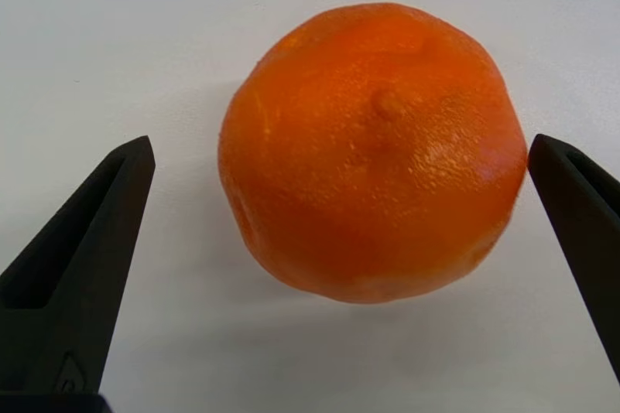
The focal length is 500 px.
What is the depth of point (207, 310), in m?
0.168
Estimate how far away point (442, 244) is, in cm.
8.9
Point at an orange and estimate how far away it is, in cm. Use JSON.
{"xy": [373, 148], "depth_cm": 8.4}
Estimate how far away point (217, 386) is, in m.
0.167
